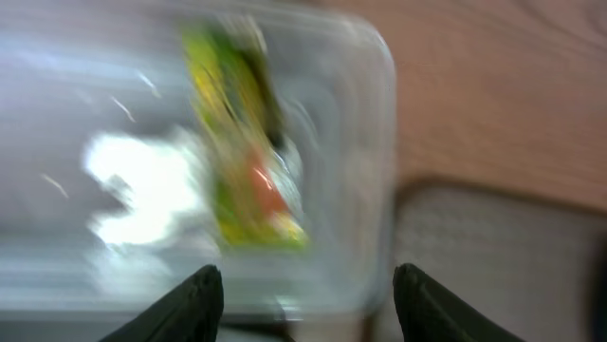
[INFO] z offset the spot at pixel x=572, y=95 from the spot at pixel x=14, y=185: 105mm.
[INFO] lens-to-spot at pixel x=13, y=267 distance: 196mm.
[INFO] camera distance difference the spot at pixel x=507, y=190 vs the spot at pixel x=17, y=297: 83mm.
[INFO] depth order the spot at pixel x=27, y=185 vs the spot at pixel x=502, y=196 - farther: The spot at pixel x=502, y=196.
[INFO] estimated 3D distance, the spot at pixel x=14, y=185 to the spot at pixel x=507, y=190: 384mm.
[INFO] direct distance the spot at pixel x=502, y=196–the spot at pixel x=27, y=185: 369mm.
